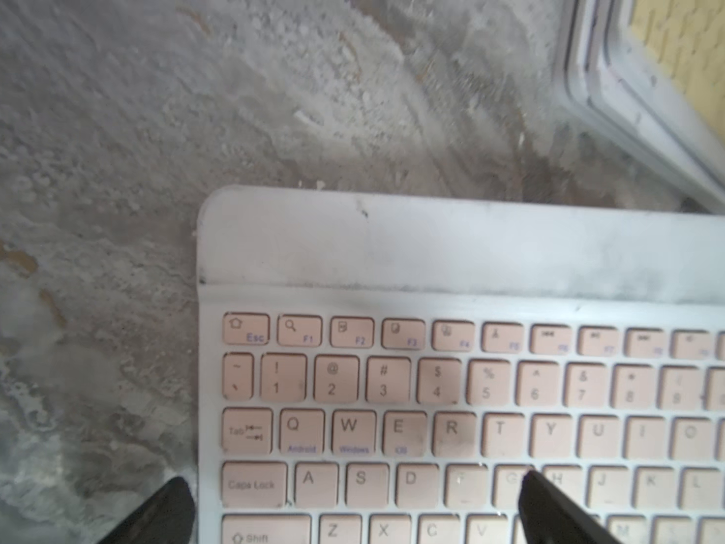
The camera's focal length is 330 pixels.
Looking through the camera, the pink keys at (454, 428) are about 11 centimeters away.
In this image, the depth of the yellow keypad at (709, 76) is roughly 18 centimeters.
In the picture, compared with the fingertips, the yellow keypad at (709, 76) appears higher.
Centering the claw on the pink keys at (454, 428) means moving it 3 centimeters right and 0 centimeters up.
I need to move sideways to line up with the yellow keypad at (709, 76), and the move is 19 centimeters right.
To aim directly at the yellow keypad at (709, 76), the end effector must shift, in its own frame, up.
